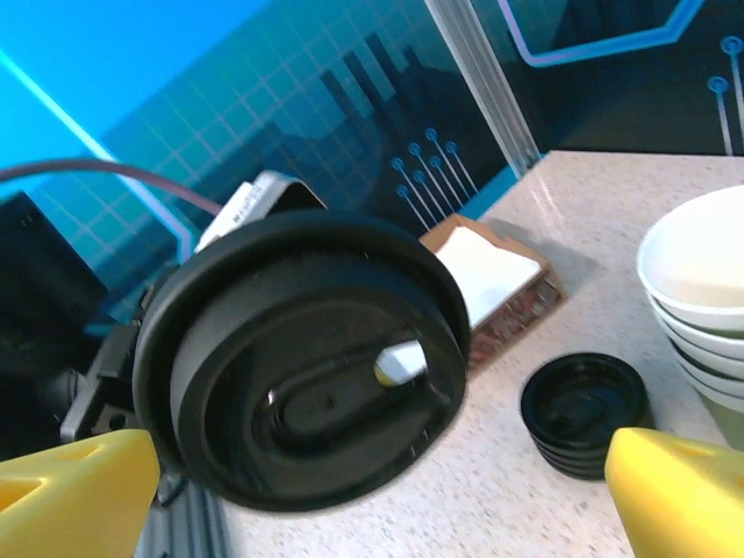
the round black plastic lid at pixel x=582, y=395 distance along gripper axis - 212 mm
the round black plastic lid at pixel x=582, y=395 left or right of hand - right
